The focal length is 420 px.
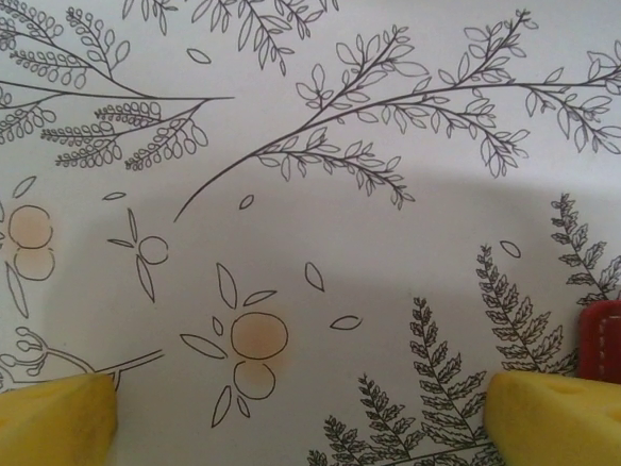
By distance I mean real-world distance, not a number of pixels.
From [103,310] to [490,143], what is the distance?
0.09 metres

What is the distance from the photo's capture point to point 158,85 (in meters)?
0.09

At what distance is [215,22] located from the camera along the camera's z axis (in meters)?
0.09

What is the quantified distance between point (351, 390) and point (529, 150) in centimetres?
6.5

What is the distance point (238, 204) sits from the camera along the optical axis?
92mm

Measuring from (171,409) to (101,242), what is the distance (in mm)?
41

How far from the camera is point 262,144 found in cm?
9.1

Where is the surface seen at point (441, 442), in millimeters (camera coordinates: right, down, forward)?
(29, 46, 91)

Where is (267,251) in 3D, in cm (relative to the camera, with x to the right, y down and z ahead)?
(-1.0, 0.4, 9.2)

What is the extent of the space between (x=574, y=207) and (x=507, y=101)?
2.7 cm

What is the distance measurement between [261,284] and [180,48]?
5.5cm

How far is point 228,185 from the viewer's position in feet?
0.30

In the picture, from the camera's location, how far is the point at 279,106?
91mm

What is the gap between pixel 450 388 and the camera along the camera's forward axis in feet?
0.30

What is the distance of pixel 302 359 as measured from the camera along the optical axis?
0.09m

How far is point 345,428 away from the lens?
0.09 meters

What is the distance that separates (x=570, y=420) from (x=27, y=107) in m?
0.13

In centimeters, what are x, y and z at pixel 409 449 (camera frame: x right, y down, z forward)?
(2.2, 4.8, 9.1)
